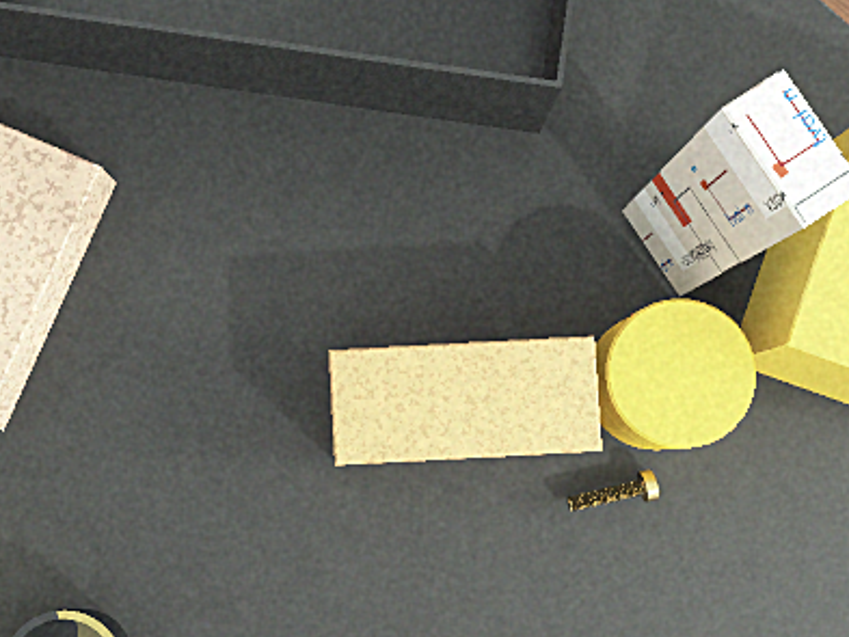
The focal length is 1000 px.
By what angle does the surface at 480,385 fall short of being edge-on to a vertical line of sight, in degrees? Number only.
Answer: 90
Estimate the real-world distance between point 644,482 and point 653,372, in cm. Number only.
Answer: 4
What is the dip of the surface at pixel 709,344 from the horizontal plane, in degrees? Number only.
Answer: 0
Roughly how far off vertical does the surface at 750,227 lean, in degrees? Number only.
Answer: 0
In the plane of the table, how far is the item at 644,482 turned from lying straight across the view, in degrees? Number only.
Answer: 14
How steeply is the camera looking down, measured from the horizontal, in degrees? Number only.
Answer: 81
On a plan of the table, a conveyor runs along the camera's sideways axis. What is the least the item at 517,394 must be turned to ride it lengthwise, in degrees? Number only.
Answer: 3
